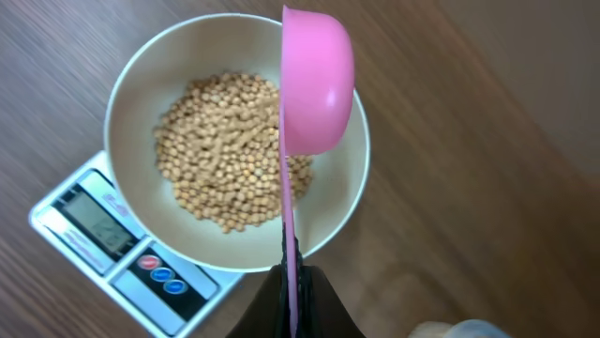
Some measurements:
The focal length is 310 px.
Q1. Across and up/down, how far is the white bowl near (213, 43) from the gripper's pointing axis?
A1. left 61 mm and up 62 mm

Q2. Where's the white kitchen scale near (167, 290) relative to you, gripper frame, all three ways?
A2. left 105 mm, down 119 mm and forward 108 mm

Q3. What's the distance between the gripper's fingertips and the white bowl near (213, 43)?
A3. about 184 mm

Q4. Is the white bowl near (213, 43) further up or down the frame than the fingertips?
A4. up

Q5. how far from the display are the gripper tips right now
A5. about 217 mm

